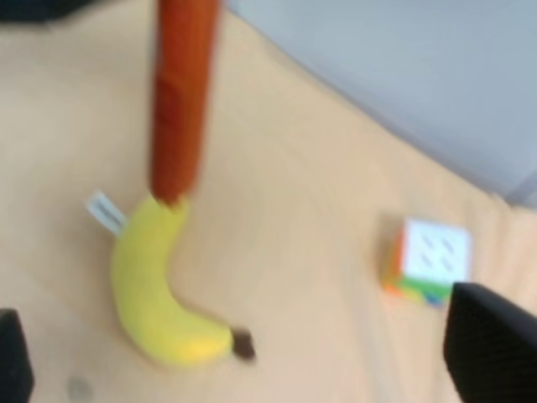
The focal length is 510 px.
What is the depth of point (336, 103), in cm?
57.4
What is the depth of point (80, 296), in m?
0.455
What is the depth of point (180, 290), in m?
0.463
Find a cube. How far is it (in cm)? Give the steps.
Location: (430, 258)
Edge pixels: (417, 301), (442, 224)
Size in pixels = sqrt((442 - 417)^2 + (301 - 224)^2) = 81 px
Real size: about 7.4 cm
Distance = focal length * real size / size in pixels = 510 * 7.4 / 81 = 46.6 cm
